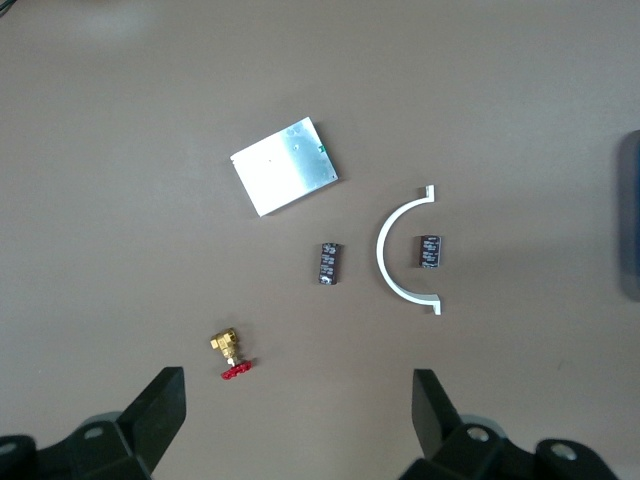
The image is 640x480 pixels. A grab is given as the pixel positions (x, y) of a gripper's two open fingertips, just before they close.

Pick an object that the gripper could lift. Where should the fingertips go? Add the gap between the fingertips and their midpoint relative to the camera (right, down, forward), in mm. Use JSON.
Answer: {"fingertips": [[412, 248], [442, 249]], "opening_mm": 47, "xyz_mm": [163, 8, 607]}

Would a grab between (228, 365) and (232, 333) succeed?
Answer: No

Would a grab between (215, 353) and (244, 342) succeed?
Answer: Yes

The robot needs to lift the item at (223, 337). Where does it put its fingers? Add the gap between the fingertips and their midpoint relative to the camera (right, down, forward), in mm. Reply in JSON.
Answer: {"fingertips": [[220, 358], [246, 347]], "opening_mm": 49, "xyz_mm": [-149, 180, 644]}

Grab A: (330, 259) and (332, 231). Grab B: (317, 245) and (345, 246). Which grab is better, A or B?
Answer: B

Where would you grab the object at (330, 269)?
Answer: [[314, 260], [343, 263]]

